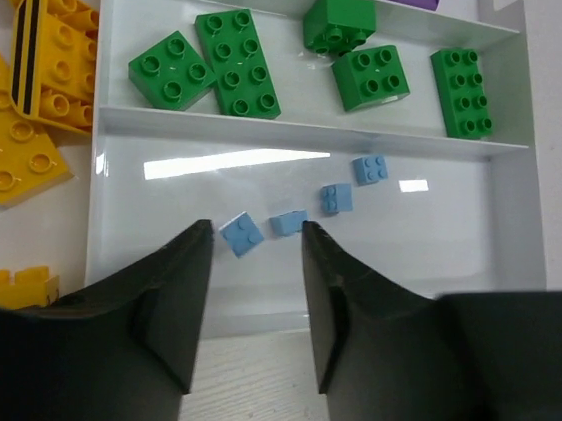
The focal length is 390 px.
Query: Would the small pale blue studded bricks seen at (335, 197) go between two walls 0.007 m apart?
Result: No
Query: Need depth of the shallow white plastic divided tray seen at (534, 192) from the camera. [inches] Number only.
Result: 9.9
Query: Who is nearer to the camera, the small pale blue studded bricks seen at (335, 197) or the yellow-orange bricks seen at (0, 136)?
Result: yellow-orange bricks
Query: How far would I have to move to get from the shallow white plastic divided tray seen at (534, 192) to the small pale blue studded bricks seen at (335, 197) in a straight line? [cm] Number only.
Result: 13.7
